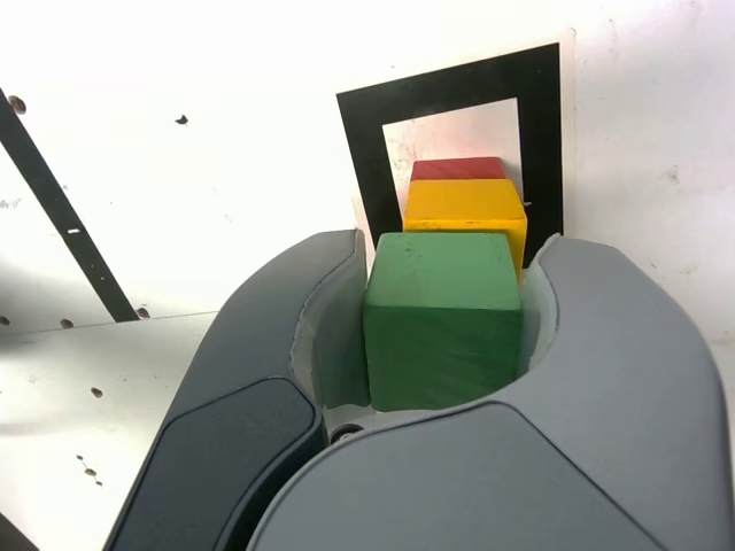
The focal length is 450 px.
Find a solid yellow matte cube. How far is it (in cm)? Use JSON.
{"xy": [442, 206], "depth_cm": 15.7}
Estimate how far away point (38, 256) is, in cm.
28.5
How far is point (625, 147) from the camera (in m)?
0.201
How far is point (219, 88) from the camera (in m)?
0.214
